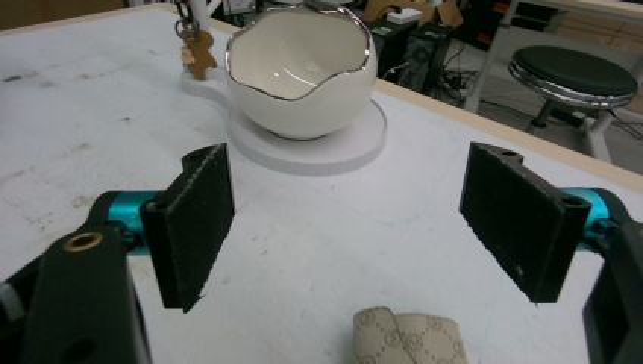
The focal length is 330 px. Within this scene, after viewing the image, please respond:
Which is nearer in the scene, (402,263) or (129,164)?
(402,263)

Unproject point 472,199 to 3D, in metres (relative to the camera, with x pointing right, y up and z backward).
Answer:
(0.049, -0.006, -0.107)

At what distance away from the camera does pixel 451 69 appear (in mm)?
2136

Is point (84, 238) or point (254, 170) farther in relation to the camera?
point (254, 170)

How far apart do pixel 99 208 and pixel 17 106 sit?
37.5 cm

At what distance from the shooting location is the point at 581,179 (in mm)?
329

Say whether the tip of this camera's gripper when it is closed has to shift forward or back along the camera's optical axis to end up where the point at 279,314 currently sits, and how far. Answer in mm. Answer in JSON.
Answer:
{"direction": "forward", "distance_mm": 86}

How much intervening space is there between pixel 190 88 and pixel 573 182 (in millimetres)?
421

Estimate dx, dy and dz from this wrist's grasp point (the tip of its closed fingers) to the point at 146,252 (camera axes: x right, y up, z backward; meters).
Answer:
(-0.050, -0.010, 0.034)

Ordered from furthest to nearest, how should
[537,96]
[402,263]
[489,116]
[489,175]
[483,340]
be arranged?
[537,96]
[489,116]
[402,263]
[483,340]
[489,175]

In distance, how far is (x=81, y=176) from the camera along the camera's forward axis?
271mm

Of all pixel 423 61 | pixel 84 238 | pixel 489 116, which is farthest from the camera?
pixel 489 116

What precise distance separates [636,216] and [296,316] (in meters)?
0.317

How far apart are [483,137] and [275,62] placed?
0.800 ft

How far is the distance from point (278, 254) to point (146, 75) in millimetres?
320

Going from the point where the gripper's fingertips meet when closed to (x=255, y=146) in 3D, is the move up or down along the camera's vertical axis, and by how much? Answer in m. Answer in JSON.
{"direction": "up", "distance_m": 0.038}

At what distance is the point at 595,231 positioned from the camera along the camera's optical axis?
77 millimetres

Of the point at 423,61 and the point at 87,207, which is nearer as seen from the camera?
the point at 87,207

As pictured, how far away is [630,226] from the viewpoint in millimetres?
70

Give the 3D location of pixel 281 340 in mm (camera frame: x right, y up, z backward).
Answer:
(-23, -90, -187)

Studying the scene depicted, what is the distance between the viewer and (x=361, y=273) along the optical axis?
0.735ft

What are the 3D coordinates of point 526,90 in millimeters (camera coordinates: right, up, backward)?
(1290, 572, -2051)

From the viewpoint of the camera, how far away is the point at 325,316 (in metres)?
0.200

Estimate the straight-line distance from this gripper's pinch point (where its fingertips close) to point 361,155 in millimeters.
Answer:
197

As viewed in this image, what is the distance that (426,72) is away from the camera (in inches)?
64.77

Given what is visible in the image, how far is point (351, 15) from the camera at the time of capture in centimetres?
28.9
